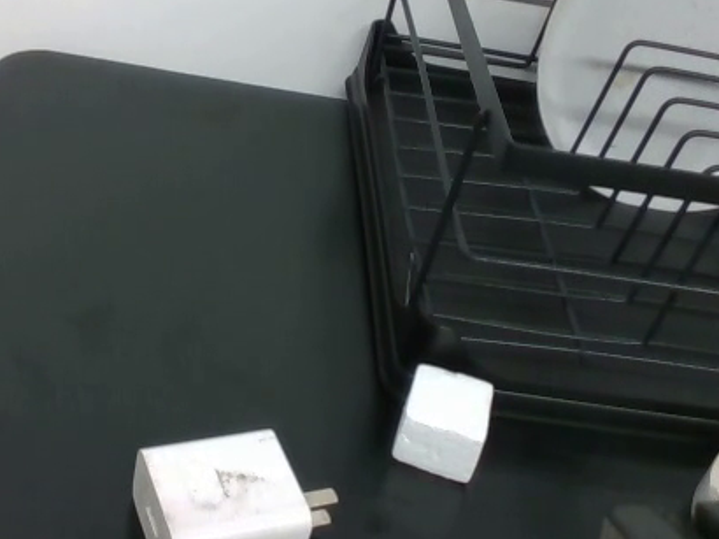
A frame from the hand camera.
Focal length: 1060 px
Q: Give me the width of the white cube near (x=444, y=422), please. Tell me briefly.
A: Something like 3.4 centimetres.
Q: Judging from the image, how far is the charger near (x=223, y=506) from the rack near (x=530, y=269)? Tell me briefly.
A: Somewhere around 24.4 centimetres.
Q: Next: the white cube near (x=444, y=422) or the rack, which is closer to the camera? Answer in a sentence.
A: The white cube sits closer.
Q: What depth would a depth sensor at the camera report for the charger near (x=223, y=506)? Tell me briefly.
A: About 37.9 centimetres.
